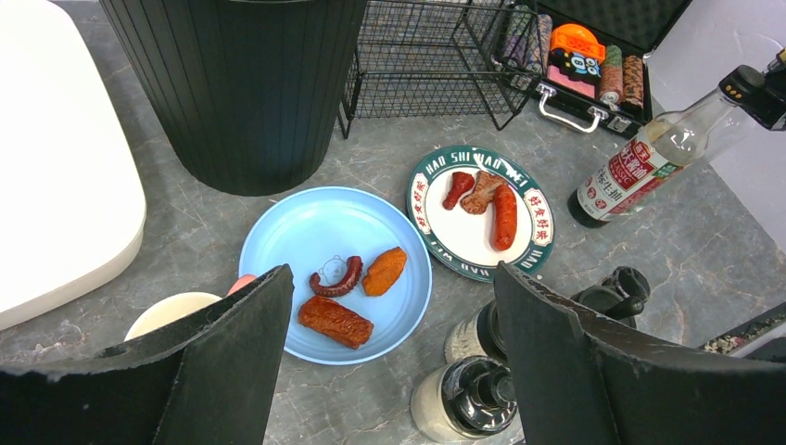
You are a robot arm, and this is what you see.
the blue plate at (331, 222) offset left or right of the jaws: Left by 3.0 inches
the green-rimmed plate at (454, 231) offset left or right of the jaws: Right by 2.8 inches
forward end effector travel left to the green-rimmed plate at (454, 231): 9.1 inches
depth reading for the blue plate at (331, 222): 18.2 inches
